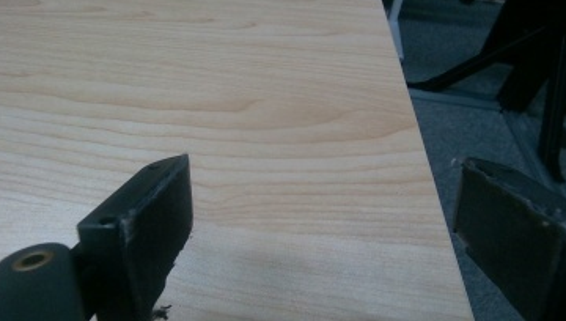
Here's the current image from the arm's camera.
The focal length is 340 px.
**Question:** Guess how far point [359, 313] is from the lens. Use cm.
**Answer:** 11.8 cm

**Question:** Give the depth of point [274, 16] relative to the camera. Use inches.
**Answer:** 11.0 in

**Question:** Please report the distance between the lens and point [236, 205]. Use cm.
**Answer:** 14.7 cm

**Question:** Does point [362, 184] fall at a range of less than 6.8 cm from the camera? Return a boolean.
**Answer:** false

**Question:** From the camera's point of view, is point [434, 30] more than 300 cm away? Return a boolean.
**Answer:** false

